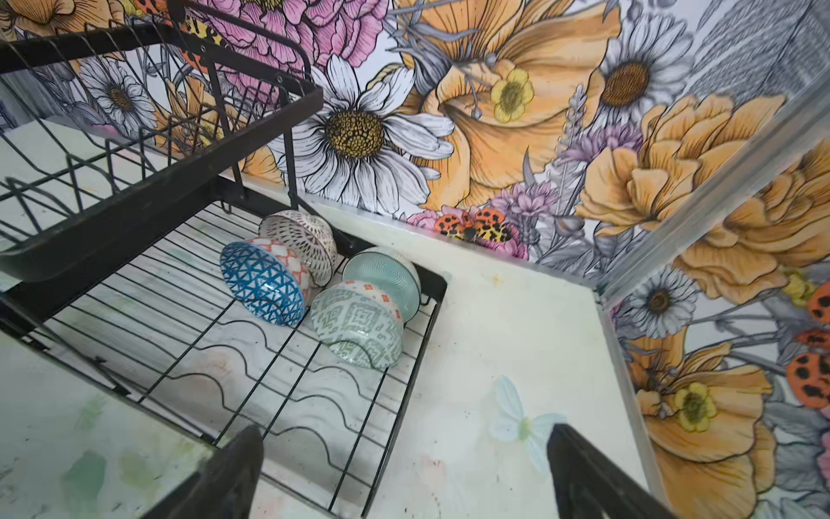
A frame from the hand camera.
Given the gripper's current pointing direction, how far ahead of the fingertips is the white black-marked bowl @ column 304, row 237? Along where the gripper points, the separation between its tips and the white black-marked bowl @ column 304, row 237 is 28.6 cm.
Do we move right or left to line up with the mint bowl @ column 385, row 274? Aligning the TCP with the mint bowl @ column 385, row 274 requires a shift to the left.
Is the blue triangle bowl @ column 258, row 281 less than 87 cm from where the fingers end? Yes.
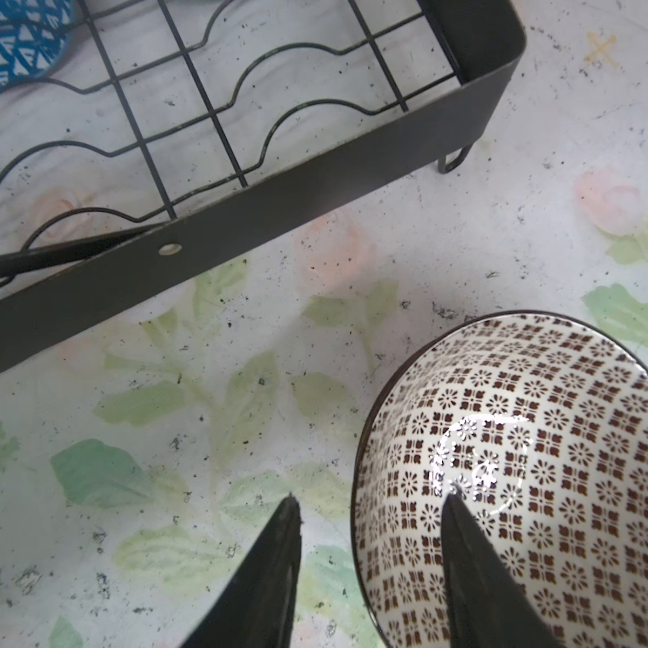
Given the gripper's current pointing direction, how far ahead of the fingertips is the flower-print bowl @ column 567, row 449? Along where the gripper points, the separation between its tips and the flower-print bowl @ column 567, row 449 is 5.4 cm.
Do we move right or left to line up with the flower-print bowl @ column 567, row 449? Aligning the TCP with the flower-print bowl @ column 567, row 449 requires a shift to the right.
